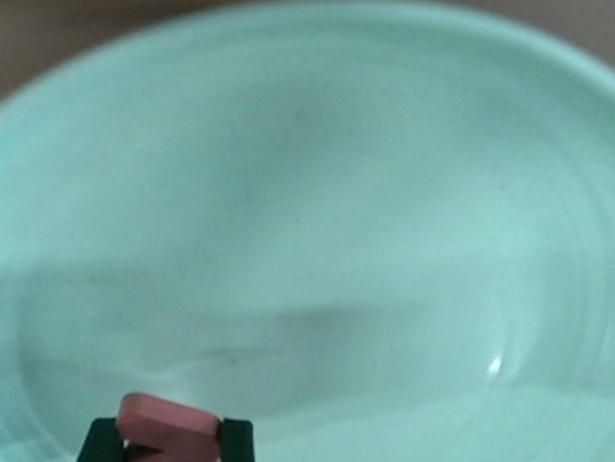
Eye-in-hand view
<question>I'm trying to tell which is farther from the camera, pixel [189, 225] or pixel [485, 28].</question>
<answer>pixel [189, 225]</answer>
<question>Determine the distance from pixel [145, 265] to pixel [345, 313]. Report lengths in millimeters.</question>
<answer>52mm</answer>
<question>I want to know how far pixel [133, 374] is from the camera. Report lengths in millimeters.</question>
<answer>169mm</answer>
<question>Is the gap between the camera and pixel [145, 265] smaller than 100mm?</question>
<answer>nope</answer>
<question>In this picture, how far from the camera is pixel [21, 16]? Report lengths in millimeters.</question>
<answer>123mm</answer>
